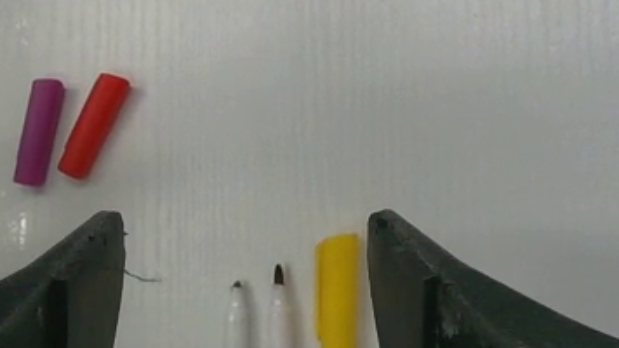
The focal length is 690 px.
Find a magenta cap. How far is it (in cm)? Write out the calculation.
Position in the image: (39, 129)
Opposite edges: (28, 186), (50, 79)
Span in the image = sqrt((50 - 28)^2 + (186 - 79)^2) = 109 px
Actual span: about 4.2 cm
Depth = focal length * actual span / span in the image = 690 * 4.2 / 109 = 26.6 cm
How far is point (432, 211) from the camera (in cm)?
22.1
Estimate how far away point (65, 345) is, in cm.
10.1
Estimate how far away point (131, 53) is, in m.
0.261
